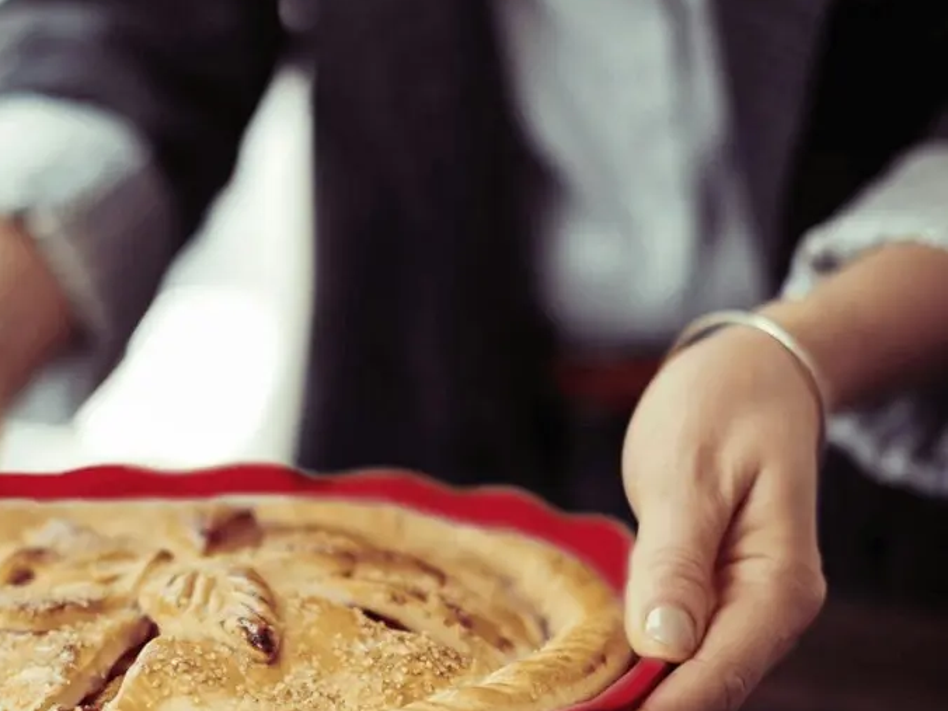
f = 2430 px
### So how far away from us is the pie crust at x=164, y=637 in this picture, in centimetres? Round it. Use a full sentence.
The camera is separated from the pie crust at x=164, y=637 by 67 centimetres.

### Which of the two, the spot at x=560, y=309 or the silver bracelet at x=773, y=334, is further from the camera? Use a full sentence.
Between the spot at x=560, y=309 and the silver bracelet at x=773, y=334, the greater distance from the camera belongs to the spot at x=560, y=309.

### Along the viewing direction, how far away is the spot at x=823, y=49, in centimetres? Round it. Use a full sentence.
From the lens, the spot at x=823, y=49 is about 92 centimetres away.

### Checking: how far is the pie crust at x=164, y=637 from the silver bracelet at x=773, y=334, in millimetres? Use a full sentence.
The vector from the pie crust at x=164, y=637 to the silver bracelet at x=773, y=334 has a length of 225 millimetres.

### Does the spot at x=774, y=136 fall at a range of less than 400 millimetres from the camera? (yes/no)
No

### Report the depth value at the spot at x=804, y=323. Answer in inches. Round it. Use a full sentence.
The z-distance from the camera to the spot at x=804, y=323 is 31 inches.

